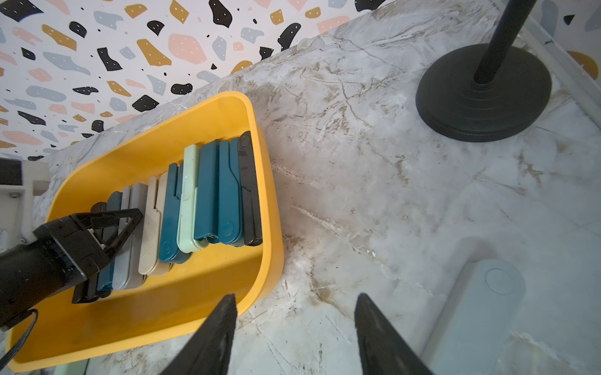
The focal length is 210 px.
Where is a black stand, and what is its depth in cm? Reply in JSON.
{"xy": [483, 95], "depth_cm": 21.4}
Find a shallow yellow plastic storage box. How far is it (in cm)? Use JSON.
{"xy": [153, 313], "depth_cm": 27.5}
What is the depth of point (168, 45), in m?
0.376
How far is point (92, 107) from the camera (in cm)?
47.5
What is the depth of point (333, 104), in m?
0.299
